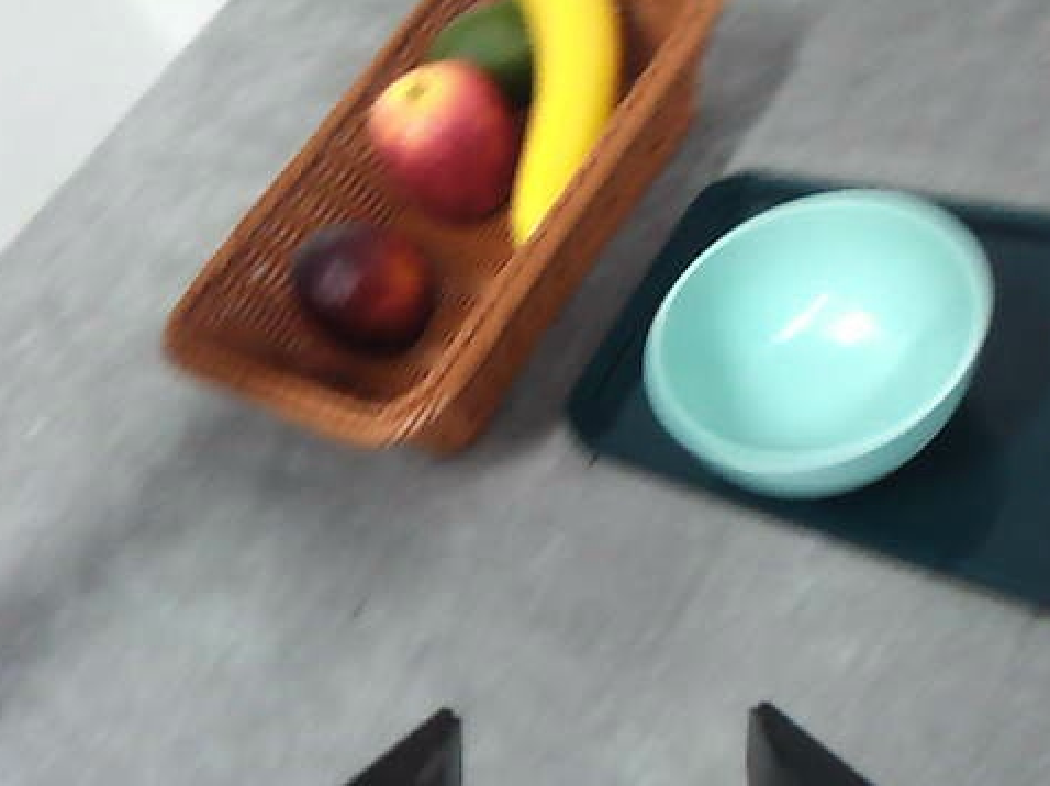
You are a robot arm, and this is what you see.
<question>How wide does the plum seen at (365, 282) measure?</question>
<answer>6.8 cm</answer>
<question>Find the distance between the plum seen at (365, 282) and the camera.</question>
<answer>46.9 cm</answer>
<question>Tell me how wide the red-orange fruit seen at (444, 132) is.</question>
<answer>7.3 cm</answer>
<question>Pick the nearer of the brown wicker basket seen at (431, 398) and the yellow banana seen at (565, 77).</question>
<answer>the brown wicker basket</answer>
